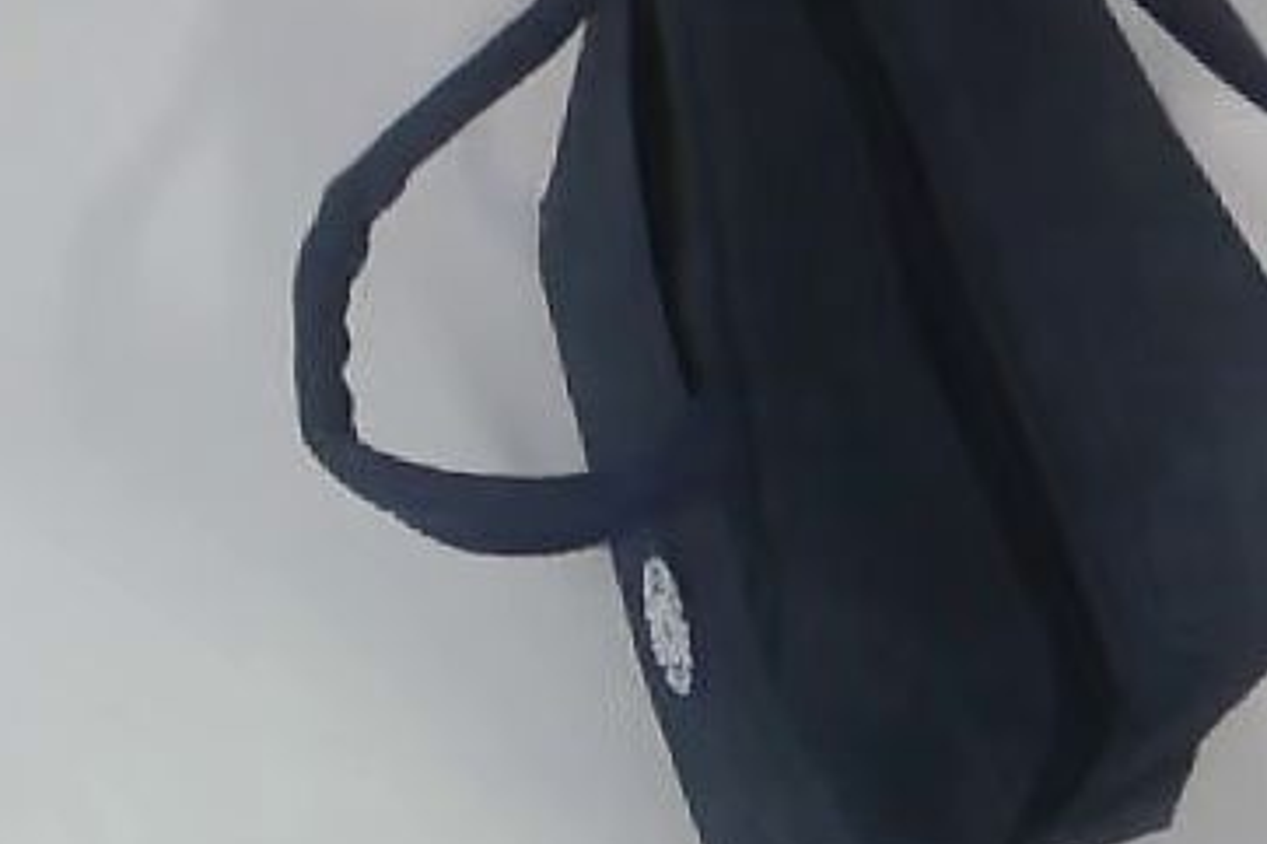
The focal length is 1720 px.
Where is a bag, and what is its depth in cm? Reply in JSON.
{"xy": [939, 362], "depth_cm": 30.4}
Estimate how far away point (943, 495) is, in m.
0.30
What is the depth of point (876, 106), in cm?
31.9
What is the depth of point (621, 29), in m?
0.34
